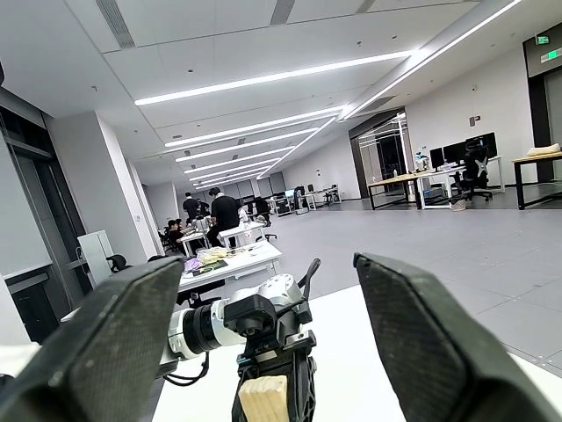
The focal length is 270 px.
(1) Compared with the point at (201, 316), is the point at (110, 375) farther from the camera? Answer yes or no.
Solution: No
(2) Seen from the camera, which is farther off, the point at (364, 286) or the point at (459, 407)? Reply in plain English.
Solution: The point at (364, 286) is more distant.
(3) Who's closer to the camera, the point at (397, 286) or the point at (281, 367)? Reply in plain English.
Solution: Closer: the point at (397, 286)
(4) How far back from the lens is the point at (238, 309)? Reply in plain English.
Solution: Its depth is about 24.4 centimeters.
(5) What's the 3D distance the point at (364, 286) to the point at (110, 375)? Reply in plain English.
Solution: I'd say 7.5 centimeters.
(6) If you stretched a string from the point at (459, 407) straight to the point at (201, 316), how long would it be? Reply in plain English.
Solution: I get 33.3 centimeters.
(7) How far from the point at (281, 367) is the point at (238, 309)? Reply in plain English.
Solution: It comes to 6.9 centimeters.
